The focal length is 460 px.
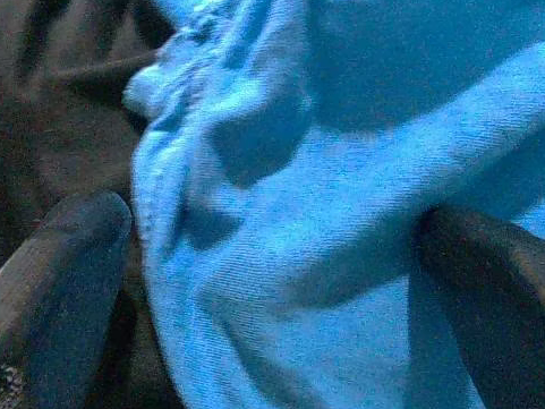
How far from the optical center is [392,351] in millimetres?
104

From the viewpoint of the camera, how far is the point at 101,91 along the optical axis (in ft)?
0.452

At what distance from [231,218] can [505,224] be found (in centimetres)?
5.5

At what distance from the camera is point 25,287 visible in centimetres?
6.3

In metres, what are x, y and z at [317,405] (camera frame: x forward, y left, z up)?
(0.103, -0.010, -0.045)

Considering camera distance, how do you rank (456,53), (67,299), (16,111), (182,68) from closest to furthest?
(67,299)
(456,53)
(182,68)
(16,111)

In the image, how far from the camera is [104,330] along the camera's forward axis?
8.8 cm

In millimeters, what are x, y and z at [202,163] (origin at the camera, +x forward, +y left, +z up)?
(103, 16, 9)

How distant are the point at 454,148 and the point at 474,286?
0.028 metres

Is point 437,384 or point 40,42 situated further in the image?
point 40,42

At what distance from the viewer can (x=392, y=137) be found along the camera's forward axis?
0.328ft

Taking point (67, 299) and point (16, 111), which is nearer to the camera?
point (67, 299)

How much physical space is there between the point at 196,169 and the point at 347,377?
0.058m

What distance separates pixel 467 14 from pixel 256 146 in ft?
0.165

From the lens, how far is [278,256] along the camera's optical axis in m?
0.098

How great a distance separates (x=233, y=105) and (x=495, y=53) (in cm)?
5.4

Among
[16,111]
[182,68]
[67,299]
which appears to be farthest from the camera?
[16,111]

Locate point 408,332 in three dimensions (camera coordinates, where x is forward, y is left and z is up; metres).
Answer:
(0.105, -0.030, -0.029)

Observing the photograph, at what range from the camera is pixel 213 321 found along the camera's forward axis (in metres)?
0.105

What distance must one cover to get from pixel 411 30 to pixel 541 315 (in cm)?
5.8

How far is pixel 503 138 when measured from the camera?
90mm

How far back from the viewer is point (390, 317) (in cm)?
10.5

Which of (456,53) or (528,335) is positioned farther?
(456,53)
